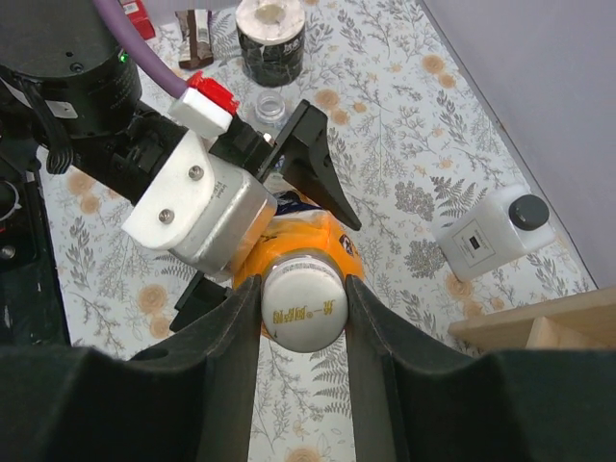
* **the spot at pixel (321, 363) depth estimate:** 19.5 in.
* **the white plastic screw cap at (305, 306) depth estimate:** 5.0 in.
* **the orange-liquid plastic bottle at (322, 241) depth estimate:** 6.1 in.
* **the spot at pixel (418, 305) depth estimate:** 20.6 in.
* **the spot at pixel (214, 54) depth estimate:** 25.4 in.
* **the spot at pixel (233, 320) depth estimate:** 3.8 in.
